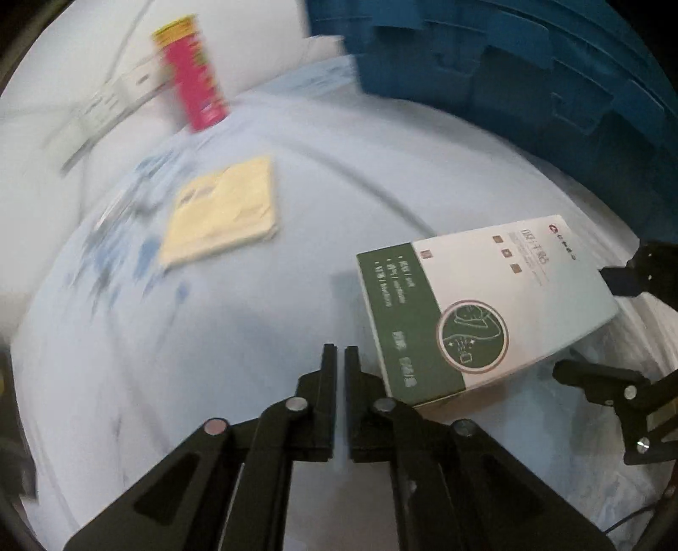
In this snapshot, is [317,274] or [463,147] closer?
[317,274]

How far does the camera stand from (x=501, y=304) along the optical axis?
0.097 metres

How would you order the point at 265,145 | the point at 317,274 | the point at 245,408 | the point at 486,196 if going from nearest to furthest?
the point at 245,408, the point at 317,274, the point at 486,196, the point at 265,145

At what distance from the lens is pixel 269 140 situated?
0.834 feet

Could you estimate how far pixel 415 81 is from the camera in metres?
0.214

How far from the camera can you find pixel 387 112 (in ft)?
0.884

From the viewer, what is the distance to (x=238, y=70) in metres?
0.366

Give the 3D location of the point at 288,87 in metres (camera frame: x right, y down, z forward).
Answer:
(-0.087, -0.353, 0.361)

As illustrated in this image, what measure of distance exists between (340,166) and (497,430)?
228 millimetres

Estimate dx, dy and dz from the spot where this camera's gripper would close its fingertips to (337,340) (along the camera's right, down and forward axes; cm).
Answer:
(0.0, -0.5, 0.8)

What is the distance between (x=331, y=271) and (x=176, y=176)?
0.238 meters

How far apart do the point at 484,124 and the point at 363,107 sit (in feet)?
0.512

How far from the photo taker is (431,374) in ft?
0.289

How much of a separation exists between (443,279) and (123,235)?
0.975ft

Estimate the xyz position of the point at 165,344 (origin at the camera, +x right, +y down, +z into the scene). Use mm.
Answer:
(-115, 40, 144)

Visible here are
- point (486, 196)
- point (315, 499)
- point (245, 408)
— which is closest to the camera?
point (315, 499)

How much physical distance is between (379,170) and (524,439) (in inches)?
8.85

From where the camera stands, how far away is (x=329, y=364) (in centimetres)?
10.3

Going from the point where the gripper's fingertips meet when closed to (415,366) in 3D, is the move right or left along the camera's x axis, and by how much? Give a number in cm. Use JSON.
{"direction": "right", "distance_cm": 2.9}

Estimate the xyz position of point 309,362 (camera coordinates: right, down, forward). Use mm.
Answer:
(-15, 41, 134)

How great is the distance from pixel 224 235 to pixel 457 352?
16.4 cm

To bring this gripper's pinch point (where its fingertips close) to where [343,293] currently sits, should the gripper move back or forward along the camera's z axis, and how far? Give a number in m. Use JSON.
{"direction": "forward", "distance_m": 0.021}

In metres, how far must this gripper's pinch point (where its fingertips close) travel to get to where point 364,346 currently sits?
0.016

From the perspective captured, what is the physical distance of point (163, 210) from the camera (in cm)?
21.2

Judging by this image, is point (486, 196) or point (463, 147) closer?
point (486, 196)

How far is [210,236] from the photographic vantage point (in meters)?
0.173

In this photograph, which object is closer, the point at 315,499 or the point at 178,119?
the point at 315,499
